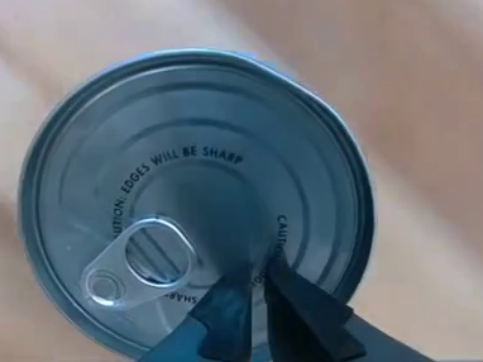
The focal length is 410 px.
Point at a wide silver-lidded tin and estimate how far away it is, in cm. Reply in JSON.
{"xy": [192, 139], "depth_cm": 9.8}
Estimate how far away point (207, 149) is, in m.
0.099
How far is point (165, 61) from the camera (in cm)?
9.2
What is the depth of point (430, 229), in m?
0.123
